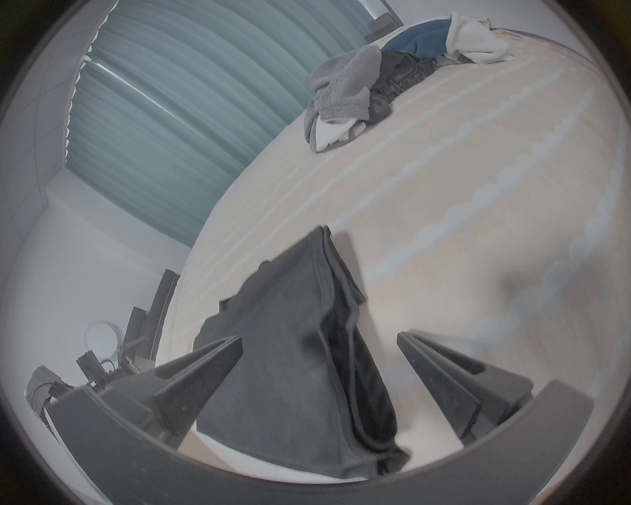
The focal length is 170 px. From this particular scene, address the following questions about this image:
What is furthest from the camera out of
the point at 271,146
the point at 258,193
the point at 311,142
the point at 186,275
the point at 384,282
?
the point at 271,146

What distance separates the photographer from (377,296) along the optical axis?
0.386 feet

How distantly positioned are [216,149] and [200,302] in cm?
153.8

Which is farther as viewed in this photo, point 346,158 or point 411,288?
point 346,158

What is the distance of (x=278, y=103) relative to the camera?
3.529 feet

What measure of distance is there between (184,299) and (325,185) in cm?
71.3

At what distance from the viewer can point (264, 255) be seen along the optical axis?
263 mm

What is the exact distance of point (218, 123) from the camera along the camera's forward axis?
1.12 metres

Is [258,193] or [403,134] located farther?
[258,193]

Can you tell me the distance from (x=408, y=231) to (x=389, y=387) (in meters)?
0.11

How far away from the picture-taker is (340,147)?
0.890 ft

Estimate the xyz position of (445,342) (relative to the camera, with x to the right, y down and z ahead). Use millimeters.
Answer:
(74, 50, 75)

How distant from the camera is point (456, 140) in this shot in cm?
12.2

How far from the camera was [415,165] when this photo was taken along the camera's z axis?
0.15 metres

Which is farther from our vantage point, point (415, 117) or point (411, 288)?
point (415, 117)

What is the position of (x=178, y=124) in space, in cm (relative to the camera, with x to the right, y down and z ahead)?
(-121.4, -114.0, 102.9)

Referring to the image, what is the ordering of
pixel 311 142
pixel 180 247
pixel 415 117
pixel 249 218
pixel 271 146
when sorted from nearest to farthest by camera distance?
1. pixel 415 117
2. pixel 311 142
3. pixel 249 218
4. pixel 271 146
5. pixel 180 247

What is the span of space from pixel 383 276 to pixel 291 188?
0.26 metres

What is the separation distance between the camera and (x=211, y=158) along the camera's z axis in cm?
135.4

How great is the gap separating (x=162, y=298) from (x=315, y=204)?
8.438 feet

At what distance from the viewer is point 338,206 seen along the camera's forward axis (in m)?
0.20

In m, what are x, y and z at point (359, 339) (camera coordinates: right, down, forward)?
(0.031, 0.059, 0.108)

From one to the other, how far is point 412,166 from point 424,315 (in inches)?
5.58
